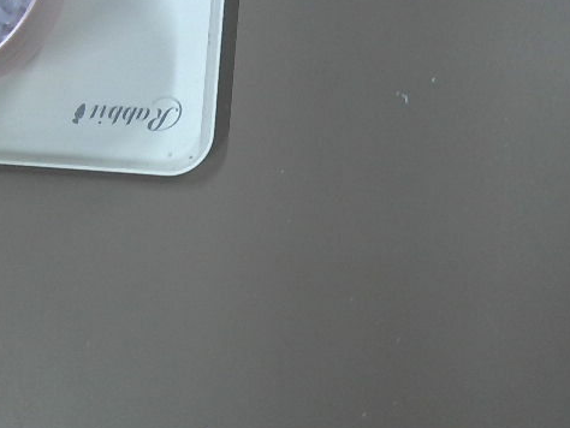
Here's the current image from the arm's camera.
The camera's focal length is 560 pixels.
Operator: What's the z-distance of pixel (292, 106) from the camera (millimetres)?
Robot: 441 mm
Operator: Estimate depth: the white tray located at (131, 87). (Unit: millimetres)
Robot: 439 mm
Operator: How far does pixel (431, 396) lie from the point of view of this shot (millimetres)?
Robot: 435 mm
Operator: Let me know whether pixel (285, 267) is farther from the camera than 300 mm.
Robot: yes
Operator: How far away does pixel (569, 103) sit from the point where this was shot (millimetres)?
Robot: 433 mm
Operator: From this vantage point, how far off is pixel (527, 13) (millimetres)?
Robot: 434 mm
